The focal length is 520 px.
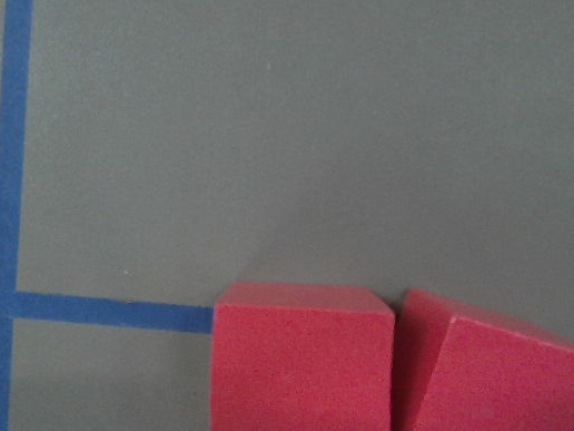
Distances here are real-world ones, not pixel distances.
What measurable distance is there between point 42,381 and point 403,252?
5.66 inches

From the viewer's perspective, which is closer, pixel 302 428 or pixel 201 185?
pixel 302 428

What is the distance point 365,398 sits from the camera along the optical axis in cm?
14.2

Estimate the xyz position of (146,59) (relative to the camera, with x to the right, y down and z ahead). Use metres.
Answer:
(-0.052, -0.057, 0.191)

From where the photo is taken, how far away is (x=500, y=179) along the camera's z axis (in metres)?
0.192

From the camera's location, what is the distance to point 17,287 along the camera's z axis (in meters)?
0.191

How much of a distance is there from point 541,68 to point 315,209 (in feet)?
0.317

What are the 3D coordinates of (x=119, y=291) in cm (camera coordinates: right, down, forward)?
(-6.3, 2.8, 19.1)

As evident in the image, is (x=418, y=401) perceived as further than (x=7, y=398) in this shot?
No

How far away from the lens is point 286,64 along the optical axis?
19.2cm

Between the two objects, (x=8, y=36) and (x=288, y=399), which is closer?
(x=288, y=399)

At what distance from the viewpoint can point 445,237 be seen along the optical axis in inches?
7.54

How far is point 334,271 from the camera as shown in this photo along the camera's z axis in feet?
0.628

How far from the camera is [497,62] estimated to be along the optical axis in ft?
0.629

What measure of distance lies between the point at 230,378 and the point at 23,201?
0.357 feet

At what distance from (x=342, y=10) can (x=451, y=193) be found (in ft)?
0.255

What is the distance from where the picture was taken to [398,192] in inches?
7.54

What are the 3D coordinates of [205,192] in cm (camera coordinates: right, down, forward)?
(-3.0, -0.9, 19.1)

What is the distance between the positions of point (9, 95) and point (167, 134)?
2.38 inches

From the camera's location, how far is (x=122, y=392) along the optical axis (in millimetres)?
191

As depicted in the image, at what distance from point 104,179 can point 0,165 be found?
0.039m
